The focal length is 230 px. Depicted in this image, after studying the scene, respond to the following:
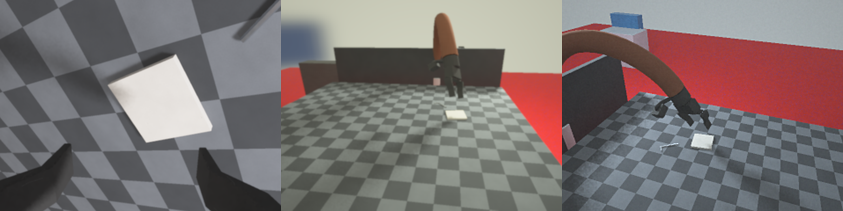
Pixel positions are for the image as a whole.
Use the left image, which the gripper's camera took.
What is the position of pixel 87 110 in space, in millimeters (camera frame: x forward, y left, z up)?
(259, 59, -6)

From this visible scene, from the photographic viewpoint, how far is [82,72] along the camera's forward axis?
0.747 feet

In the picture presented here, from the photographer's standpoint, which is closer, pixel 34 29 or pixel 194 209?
pixel 34 29

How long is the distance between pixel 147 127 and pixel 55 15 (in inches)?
5.13

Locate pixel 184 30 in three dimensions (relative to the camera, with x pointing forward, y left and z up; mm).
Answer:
(162, -32, 53)

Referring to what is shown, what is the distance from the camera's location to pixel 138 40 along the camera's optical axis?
182 mm

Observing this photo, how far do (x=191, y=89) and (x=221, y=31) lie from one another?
0.050 m

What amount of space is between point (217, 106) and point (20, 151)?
0.349m

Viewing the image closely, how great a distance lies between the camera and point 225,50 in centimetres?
15.8

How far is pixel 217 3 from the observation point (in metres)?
0.144

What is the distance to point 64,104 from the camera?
27.0 cm

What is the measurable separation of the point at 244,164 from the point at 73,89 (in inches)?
7.40

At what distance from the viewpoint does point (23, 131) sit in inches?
13.82

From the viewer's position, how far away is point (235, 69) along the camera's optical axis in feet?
0.532

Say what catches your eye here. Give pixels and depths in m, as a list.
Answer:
- hex key [271,10]: 0.130 m
- tile [161,101]: 0.199 m

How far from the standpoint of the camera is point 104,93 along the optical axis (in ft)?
0.763
